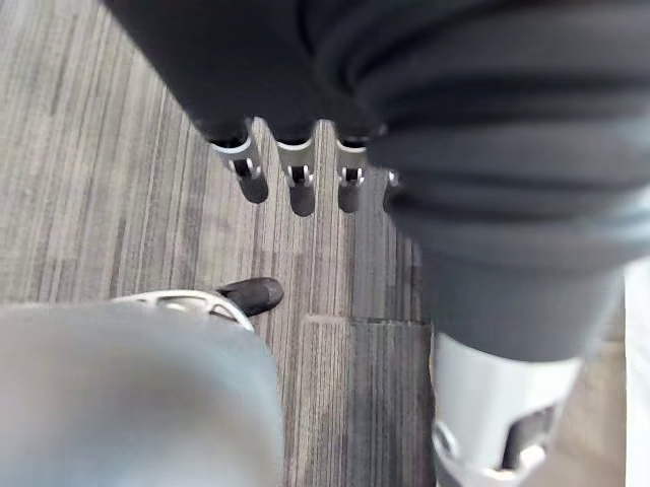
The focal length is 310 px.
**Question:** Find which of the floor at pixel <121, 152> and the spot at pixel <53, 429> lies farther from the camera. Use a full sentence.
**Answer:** Of the floor at pixel <121, 152> and the spot at pixel <53, 429>, the one sitting further away is the floor at pixel <121, 152>.

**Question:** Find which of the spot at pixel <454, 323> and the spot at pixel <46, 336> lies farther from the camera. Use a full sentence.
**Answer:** Of the spot at pixel <454, 323> and the spot at pixel <46, 336>, the one sitting further away is the spot at pixel <46, 336>.

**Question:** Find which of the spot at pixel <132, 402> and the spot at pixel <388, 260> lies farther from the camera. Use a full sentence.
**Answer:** Of the spot at pixel <132, 402> and the spot at pixel <388, 260>, the one sitting further away is the spot at pixel <388, 260>.

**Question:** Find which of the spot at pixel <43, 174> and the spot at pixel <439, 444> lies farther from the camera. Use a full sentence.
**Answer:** Of the spot at pixel <43, 174> and the spot at pixel <439, 444>, the one sitting further away is the spot at pixel <43, 174>.

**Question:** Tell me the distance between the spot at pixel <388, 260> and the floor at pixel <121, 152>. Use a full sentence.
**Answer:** As the crow flies, the spot at pixel <388, 260> to the floor at pixel <121, 152> is 50.8 cm.

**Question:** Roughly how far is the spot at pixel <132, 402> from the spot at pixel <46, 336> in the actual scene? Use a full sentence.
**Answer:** In the real scene, the spot at pixel <132, 402> and the spot at pixel <46, 336> are separated by 3.5 cm, point to point.

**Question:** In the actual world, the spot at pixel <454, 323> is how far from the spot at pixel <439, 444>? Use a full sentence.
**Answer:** The spot at pixel <454, 323> and the spot at pixel <439, 444> are 4.1 cm apart.

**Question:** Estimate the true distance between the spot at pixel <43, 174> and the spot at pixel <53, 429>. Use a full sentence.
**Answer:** The distance separating the spot at pixel <43, 174> and the spot at pixel <53, 429> is roughly 55.6 cm.

